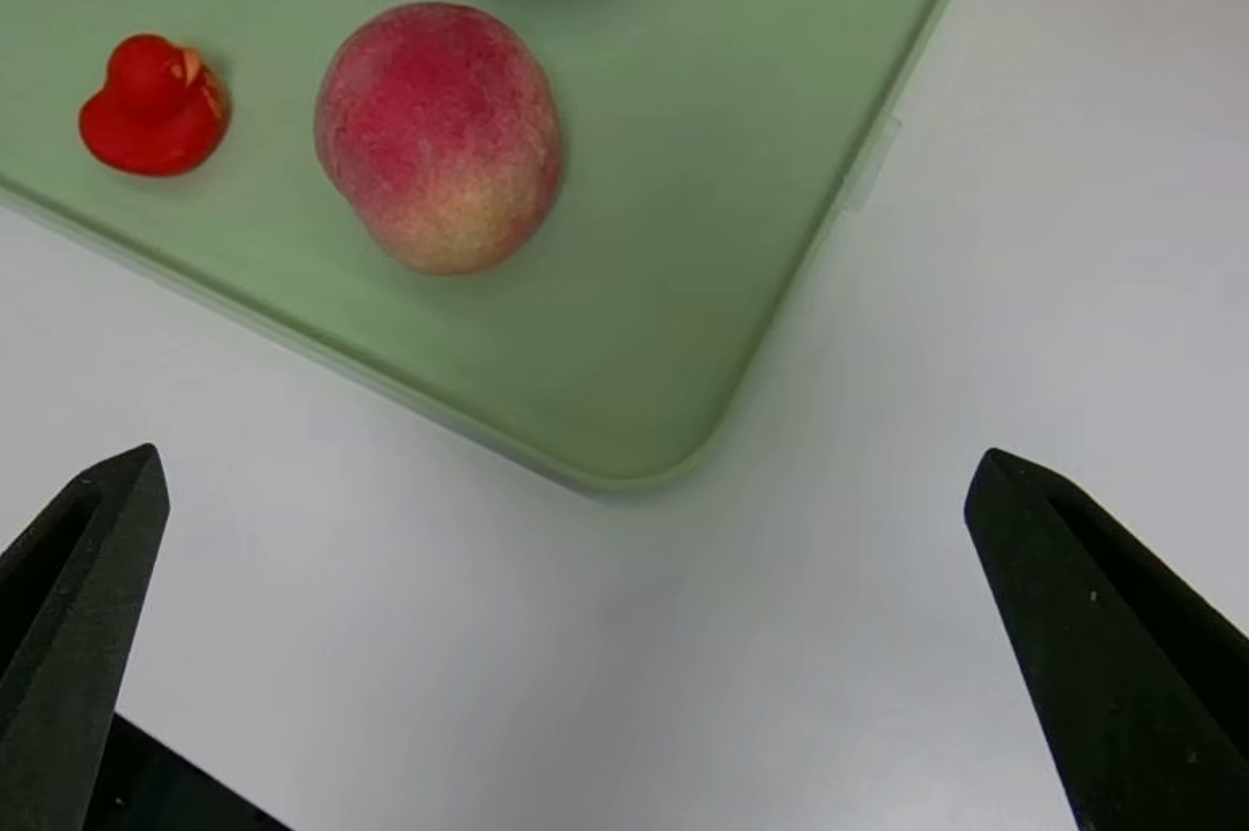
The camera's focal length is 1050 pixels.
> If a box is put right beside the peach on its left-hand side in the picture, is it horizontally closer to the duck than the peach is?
yes
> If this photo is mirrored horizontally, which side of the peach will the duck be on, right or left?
right
